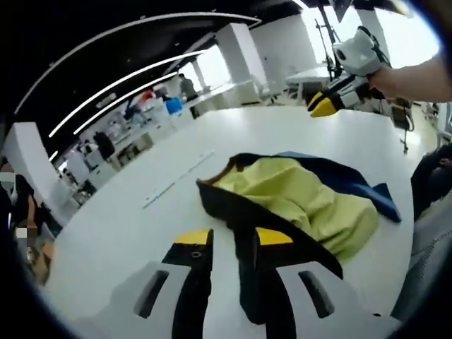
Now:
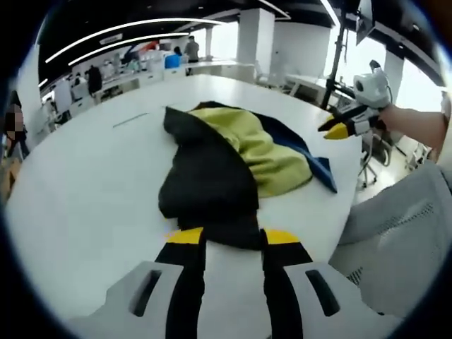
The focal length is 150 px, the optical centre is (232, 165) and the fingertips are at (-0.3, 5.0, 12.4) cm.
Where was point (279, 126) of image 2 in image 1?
[331, 166]
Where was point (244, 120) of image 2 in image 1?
[298, 179]
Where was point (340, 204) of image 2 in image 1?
[405, 232]
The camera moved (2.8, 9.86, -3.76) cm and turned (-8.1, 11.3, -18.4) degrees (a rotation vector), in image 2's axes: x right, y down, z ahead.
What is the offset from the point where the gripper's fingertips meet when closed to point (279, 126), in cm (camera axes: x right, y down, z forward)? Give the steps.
Same point in image 1: (331, 166)
Lens distortion: too large to triangulate
Depth ≈ 30.2 cm
Right of the camera ≈ 10.1 cm
Down from the camera ≈ -8.4 cm
From the fingertips = (right, down, depth) - fingertips = (10.1, -8.4, 30.2) - (-0.3, 5.0, 12.4) = (10.4, -13.4, 17.8) cm
Is that point where the fingertips would close? no
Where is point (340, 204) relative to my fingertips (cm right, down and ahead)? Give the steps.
Same point in image 1: (405, 232)
Lens distortion: too large to triangulate
Depth ≈ 18.8 cm
Right of the camera ≈ 17.2 cm
Down from the camera ≈ 6.2 cm
From the fingertips = (right, down, depth) - fingertips = (17.2, 6.2, 18.8) - (-0.3, 5.0, 12.4) = (17.5, 1.2, 6.4) cm
Is that point where the fingertips would close? no
